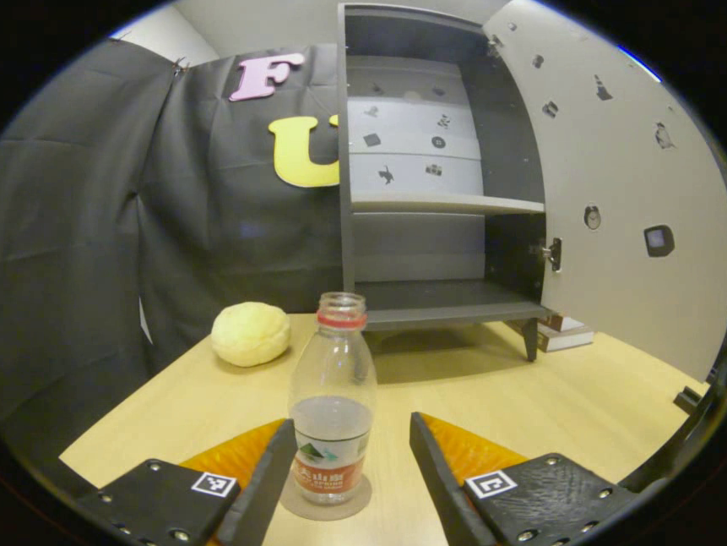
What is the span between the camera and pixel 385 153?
0.687m

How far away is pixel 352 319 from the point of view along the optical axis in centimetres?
17.3

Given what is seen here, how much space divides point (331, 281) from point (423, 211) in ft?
1.267

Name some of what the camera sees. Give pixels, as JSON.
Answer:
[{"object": "round coaster", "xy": [355, 505]}, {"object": "grey cabinet", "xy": [439, 191]}, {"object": "clear plastic bottle", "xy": [331, 402]}]

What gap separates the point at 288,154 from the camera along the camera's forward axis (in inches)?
31.54

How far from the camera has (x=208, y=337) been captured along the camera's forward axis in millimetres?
662

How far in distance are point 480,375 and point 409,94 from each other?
0.890 meters

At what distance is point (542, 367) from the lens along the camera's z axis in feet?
1.485

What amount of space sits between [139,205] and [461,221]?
3.530 ft

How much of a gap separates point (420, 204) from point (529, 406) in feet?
1.453

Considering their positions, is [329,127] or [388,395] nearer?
[388,395]

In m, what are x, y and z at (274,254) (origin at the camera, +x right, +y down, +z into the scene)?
(-0.280, -0.068, 0.825)

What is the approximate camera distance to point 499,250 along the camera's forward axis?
2.092 ft

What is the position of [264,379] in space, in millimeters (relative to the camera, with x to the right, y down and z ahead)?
(-192, 233, 465)

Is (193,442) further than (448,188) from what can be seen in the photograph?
No

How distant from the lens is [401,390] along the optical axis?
432 mm

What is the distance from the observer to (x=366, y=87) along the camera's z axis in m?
0.658

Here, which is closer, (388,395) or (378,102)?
(388,395)
